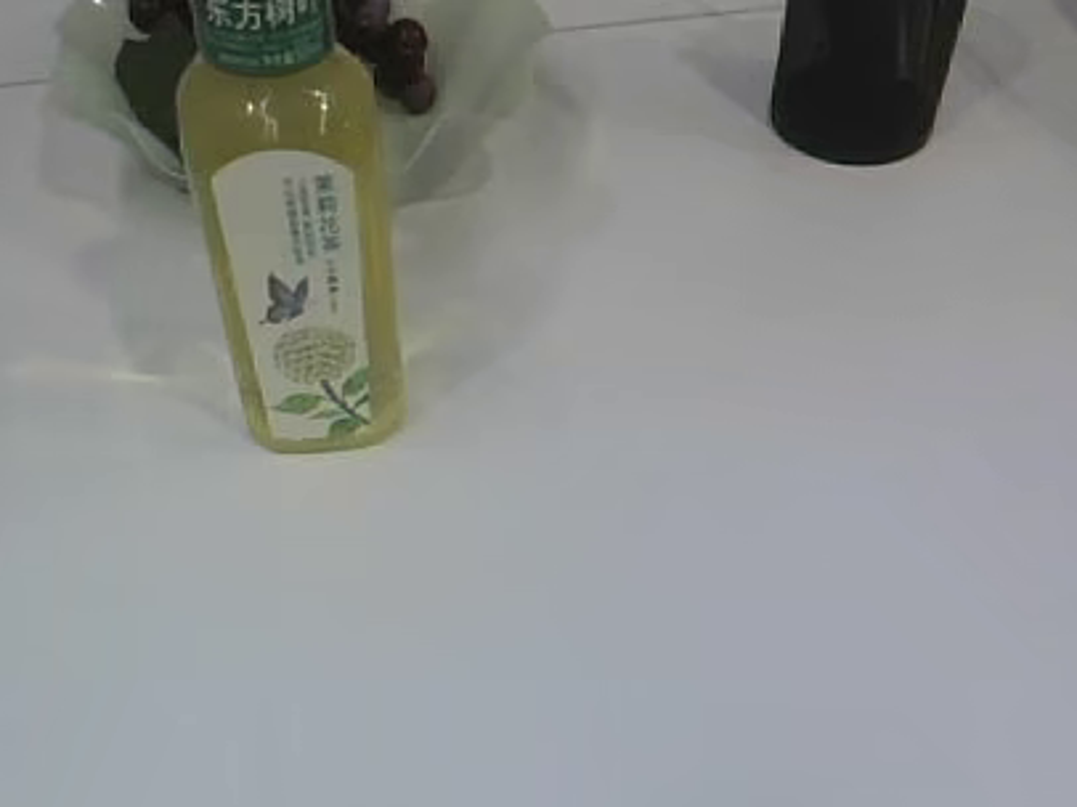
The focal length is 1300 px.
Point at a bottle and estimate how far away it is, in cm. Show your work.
Position in the image: (301, 253)
Endpoints: (204, 233), (391, 210)
Span in the image = sqrt((391 - 204)**2 + (233 - 210)**2) = 188 px
Real span ~ 6.0 cm
Distance from the camera = focal length * real span / span in the image = 1300 * 6.0 / 188 = 41.5 cm
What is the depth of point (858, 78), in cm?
59.1
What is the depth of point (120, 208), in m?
0.59
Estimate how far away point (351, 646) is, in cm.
43.5
